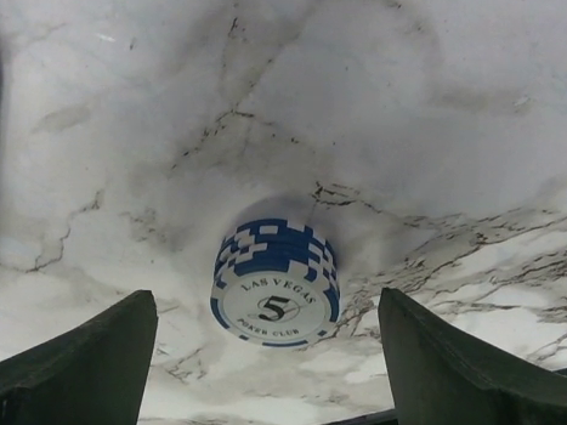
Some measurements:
How far is the loose chips at x=276, y=300 displaced sideways from the gripper fingers in millimetres? Leave out the unit. Count right as positive.
3
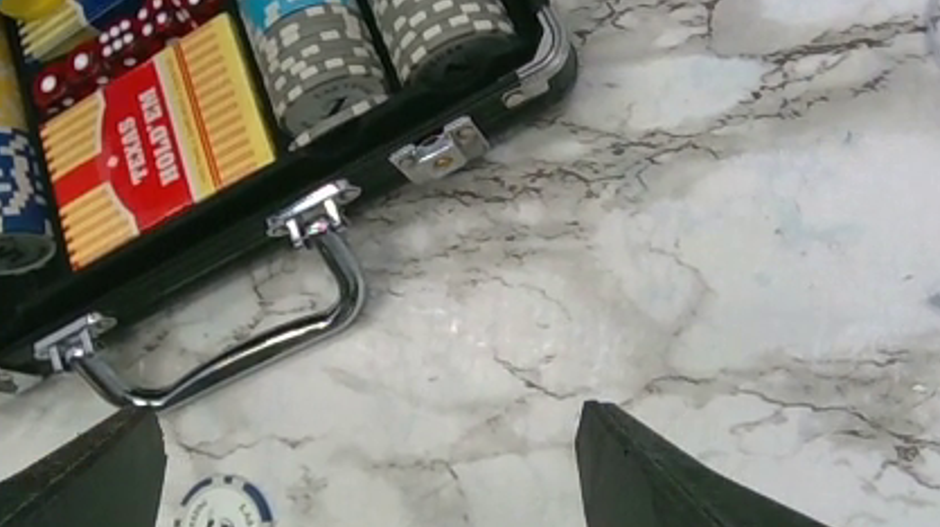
How far is the open briefcase at x=219, y=278 displaced sideways from the gripper fingers in millimetres? Leave out the unit. Use signs: + is right.
-63
